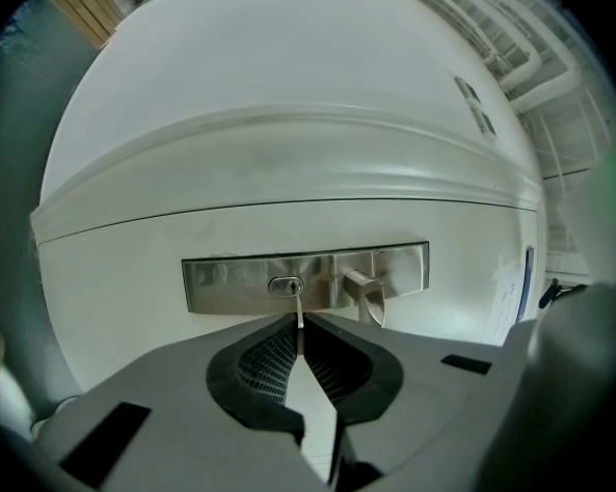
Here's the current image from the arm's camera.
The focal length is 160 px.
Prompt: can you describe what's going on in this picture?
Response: a grey and black gripper is reaching toward a white door, holding a key up to the keyhole. the keyhole sits in a long silver plate that also has a lever handle on it. white pipes can be seen in the upper right.

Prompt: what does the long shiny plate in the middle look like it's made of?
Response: brushed metal

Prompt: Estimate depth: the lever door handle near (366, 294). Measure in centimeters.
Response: From the viewpoint of this photo, the lever door handle near (366, 294) is 12.6 cm away.

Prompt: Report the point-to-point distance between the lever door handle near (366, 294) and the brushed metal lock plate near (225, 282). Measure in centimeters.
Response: The distance from the lever door handle near (366, 294) to the brushed metal lock plate near (225, 282) is 14.4 cm.

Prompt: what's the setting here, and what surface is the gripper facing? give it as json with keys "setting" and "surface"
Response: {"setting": "indoors, with white pipes overhead", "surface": "white door"}

